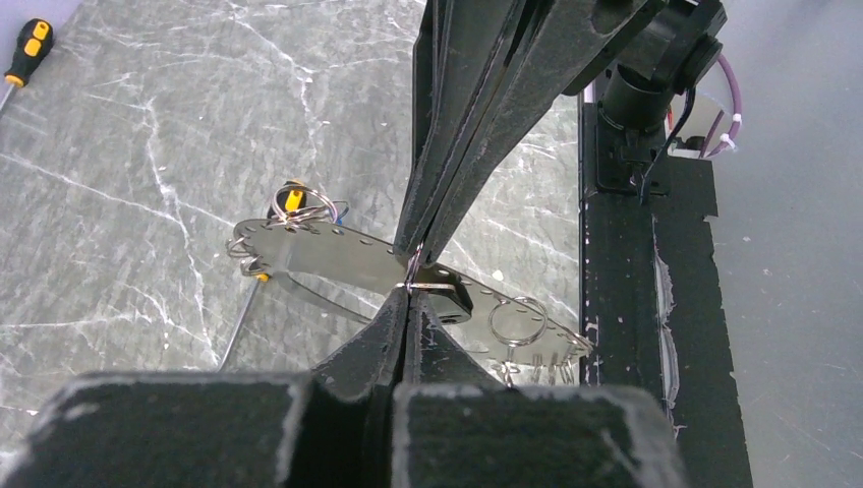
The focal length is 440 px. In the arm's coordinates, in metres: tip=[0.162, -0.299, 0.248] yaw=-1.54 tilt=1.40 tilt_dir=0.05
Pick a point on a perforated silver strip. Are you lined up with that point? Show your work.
Perforated silver strip: pixel (345, 256)
Going straight down, the gripper lands at: (444, 409)
Gap right in the picture ~ -0.023 m
Gap up in the picture ~ 0.013 m
Picture right, in the arm's axes = (cos(yaw), sin(yaw)) = (cos(-1.54), sin(-1.54)) = (0.031, -1.000)
Picture up, in the arm's axes = (-sin(yaw), cos(yaw)) = (1.000, 0.031)
Move = gap right * picture right + gap up * picture up = -0.023 * (0.031, -1.000) + 0.013 * (1.000, 0.031) = (0.012, 0.023) m
Goal = tip + move = (0.162, -0.299) + (0.012, 0.023) = (0.174, -0.276) m
Distance to move = sqrt(0.012**2 + 0.023**2) = 0.026 m
Lined up (within 0.02 m)? 0.026 >= 0.02, so no
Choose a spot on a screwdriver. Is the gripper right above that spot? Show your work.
Screwdriver: pixel (292, 198)
Going straight down, the gripper lands at: (444, 409)
Gap right in the picture ~ -0.144 m
Gap up in the picture ~ 0.186 m
Picture right, in the arm's axes = (cos(yaw), sin(yaw)) = (cos(-1.54), sin(-1.54)) = (0.031, -1.000)
Picture up, in the arm's axes = (-sin(yaw), cos(yaw)) = (1.000, 0.031)
Move = gap right * picture right + gap up * picture up = -0.144 * (0.031, -1.000) + 0.186 * (1.000, 0.031) = (0.182, 0.150) m
Goal = tip + move = (0.162, -0.299) + (0.182, 0.150) = (0.344, -0.149) m
Distance to move = sqrt(0.182**2 + 0.150**2) = 0.236 m
Lined up (within 0.02 m)? 0.236 >= 0.02, so no
